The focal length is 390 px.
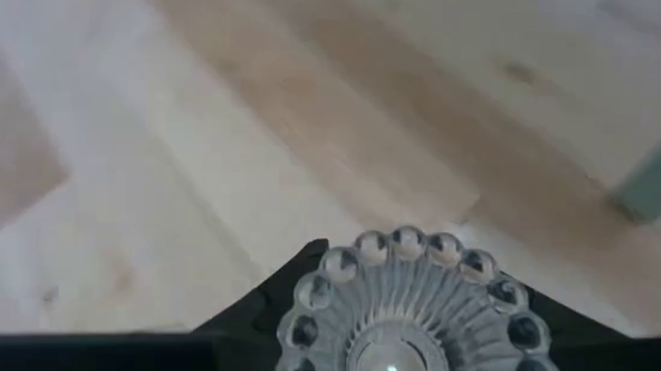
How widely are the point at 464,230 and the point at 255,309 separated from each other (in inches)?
4.31

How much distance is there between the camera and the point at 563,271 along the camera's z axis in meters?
0.140

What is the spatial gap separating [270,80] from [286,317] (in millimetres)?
162

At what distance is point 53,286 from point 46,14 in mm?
191

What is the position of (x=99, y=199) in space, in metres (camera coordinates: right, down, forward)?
(-0.113, 0.007, 0.196)

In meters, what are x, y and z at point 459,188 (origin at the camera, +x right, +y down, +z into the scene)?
(0.054, 0.001, 0.161)

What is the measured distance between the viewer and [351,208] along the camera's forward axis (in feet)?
0.548

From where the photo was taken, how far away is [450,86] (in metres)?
0.182

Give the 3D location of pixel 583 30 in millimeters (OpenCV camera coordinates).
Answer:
(121, -74, 180)

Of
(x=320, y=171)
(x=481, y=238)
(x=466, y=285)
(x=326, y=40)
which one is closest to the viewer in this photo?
(x=466, y=285)

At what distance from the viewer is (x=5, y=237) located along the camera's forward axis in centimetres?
19.8

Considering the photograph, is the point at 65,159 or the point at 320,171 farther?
the point at 65,159

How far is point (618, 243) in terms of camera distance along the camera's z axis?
14.0 centimetres

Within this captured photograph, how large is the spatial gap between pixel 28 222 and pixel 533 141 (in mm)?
243

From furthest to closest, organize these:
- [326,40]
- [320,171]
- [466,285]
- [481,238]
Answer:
[326,40] → [320,171] → [481,238] → [466,285]

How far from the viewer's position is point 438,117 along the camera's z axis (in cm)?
17.7

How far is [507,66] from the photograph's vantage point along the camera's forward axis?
181 mm

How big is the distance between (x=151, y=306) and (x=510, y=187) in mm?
159

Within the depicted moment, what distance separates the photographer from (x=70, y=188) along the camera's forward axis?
202 millimetres

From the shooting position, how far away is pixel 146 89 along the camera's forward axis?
221 millimetres

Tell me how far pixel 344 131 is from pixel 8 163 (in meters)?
0.185

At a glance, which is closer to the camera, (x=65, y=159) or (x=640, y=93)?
(x=640, y=93)

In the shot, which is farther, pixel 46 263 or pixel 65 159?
pixel 65 159
